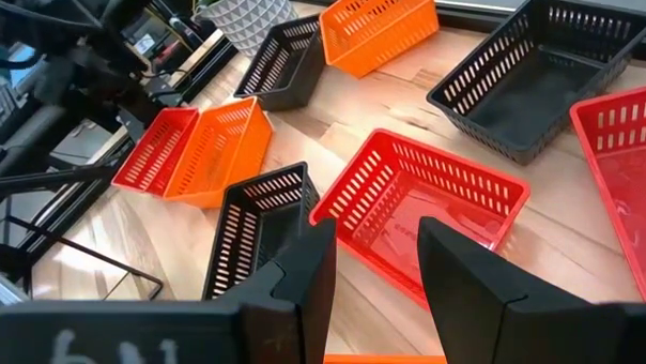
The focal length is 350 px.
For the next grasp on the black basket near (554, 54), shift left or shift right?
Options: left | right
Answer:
right
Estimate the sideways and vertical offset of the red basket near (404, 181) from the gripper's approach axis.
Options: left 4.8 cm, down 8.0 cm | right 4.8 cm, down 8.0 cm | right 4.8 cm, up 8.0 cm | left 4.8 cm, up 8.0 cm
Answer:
right 4.8 cm, down 8.0 cm
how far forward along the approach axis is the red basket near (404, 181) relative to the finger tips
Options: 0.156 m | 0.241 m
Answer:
0.241 m
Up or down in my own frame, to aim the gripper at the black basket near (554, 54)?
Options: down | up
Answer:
up
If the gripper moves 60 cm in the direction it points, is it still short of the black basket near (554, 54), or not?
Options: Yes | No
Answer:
No
